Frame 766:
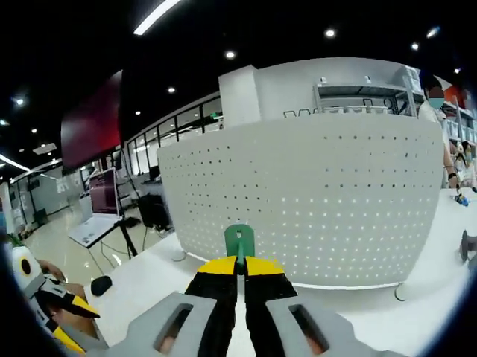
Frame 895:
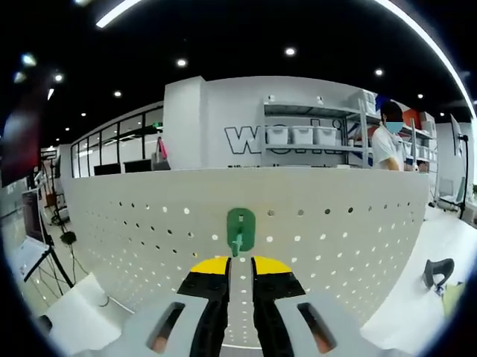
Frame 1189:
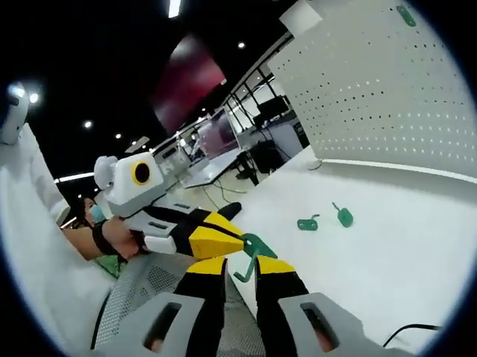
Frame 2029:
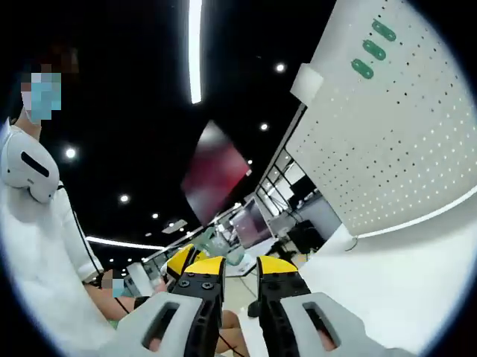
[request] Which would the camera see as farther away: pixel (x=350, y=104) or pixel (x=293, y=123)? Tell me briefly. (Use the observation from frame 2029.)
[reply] Comparing pixel (x=293, y=123) and pixel (x=350, y=104), the more distant object is pixel (x=293, y=123).
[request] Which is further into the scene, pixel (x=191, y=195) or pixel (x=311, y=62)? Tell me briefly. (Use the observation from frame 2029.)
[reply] Out of pixel (x=191, y=195) and pixel (x=311, y=62), the one further from the camera is pixel (x=311, y=62).
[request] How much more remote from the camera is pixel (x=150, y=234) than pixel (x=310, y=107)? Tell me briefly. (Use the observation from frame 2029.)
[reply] How much farther pixel (x=150, y=234) is than pixel (x=310, y=107) from the camera: 425.6 cm.
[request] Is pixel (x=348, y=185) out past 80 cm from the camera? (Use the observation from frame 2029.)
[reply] no
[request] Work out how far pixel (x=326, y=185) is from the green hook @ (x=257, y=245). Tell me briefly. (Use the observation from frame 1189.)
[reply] The distance separating pixel (x=326, y=185) and the green hook @ (x=257, y=245) is roughly 32.4 cm.
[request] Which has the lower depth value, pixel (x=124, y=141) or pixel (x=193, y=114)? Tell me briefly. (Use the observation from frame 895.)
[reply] From the camera's viewpoint, the closer of pixel (x=124, y=141) and pixel (x=193, y=114) is pixel (x=193, y=114).
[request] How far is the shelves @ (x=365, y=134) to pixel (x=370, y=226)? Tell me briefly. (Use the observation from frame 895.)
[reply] Measured point to point, the shelves @ (x=365, y=134) and pixel (x=370, y=226) are 237.1 cm apart.
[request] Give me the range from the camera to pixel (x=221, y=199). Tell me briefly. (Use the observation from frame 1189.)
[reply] The depth of pixel (x=221, y=199) is 303.5 cm.
